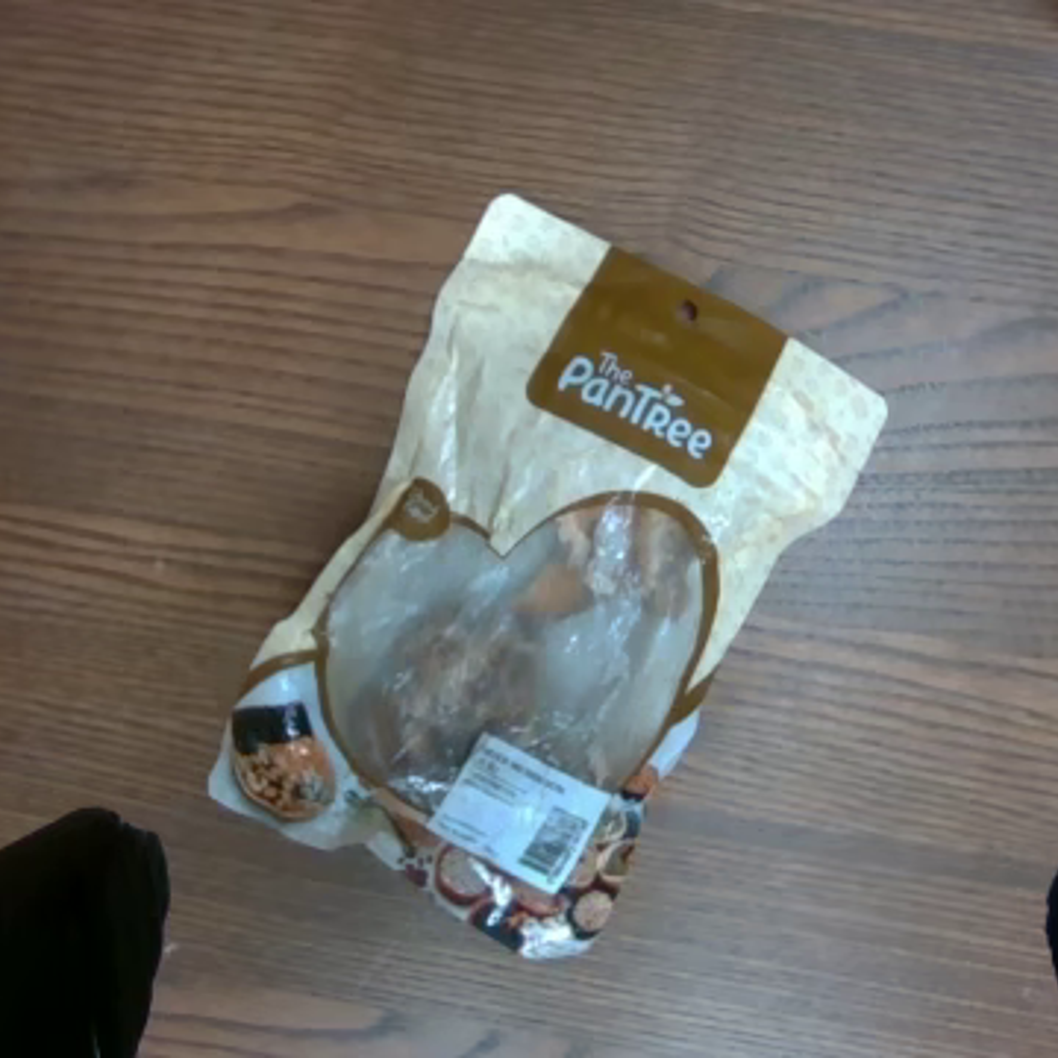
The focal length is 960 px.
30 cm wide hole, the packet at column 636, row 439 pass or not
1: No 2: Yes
2

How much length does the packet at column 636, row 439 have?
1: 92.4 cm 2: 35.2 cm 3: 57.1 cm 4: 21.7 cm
4

